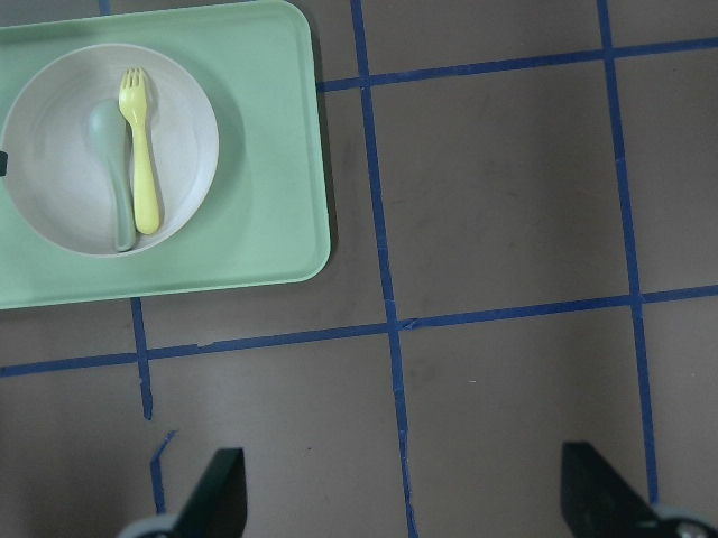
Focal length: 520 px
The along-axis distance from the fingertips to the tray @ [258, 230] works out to 0.350 m.
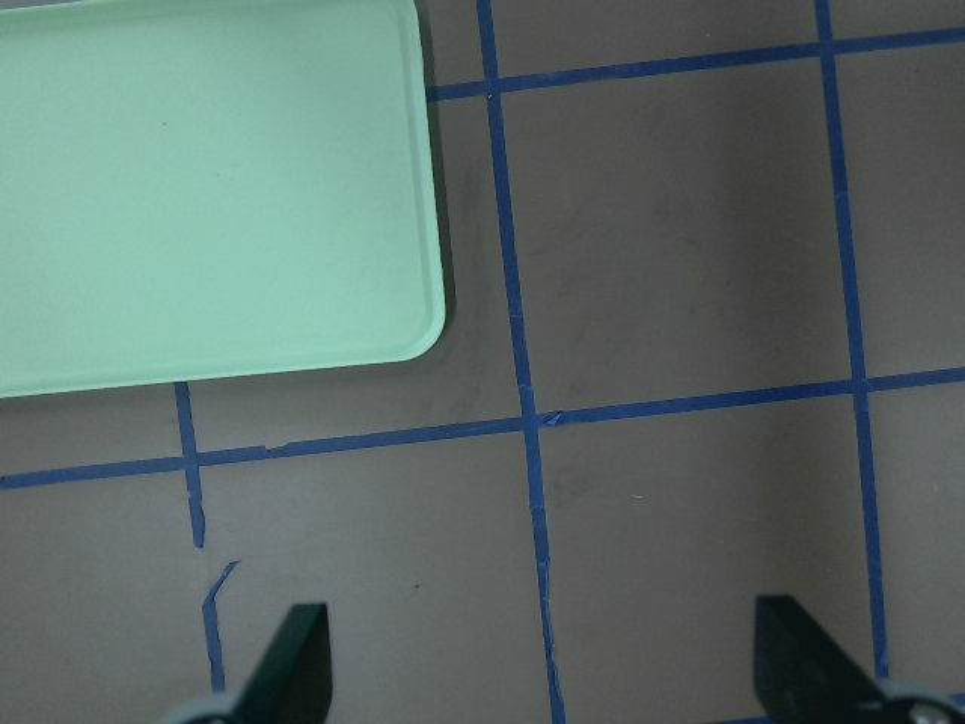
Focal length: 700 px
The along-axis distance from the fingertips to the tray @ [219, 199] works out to 0.347 m.
